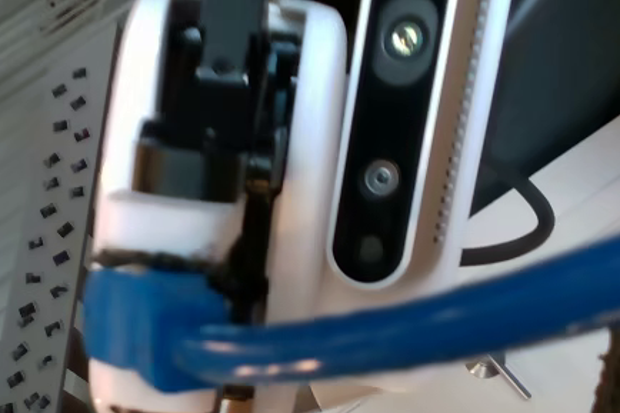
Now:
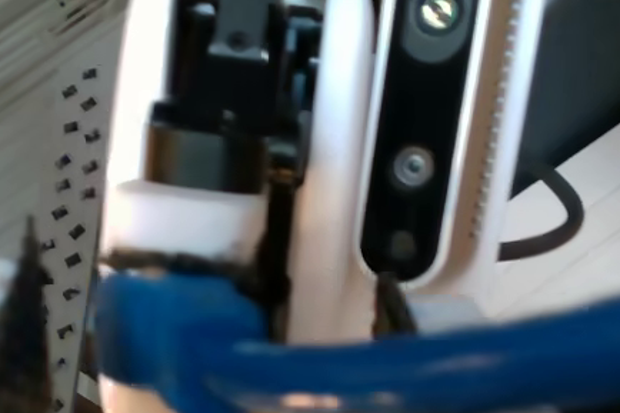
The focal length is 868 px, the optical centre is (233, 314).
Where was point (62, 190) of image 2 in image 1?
[50, 189]
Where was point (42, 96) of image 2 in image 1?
[31, 95]
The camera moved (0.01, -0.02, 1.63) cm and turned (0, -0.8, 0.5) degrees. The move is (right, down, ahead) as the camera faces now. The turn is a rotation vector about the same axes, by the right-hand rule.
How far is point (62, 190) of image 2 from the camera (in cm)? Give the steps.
Match in image 1: (50, 189)
Lens distortion: small
Without the rotation = (50, 189) rotated by (0, 0.8, -0.5) degrees = (62, 191)
Shift in y = 191 - 190 = 1 px, too small to triangulate
Estimated depth ≈ 428.8 cm
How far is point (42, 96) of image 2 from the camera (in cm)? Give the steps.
Match in image 1: (31, 95)
Lens distortion: small
Without the rotation = (31, 95) rotated by (0, 0.8, -0.5) degrees = (42, 97)
Shift in y = 97 - 96 = 1 px, too small to triangulate
Estimated depth ≈ 409.2 cm
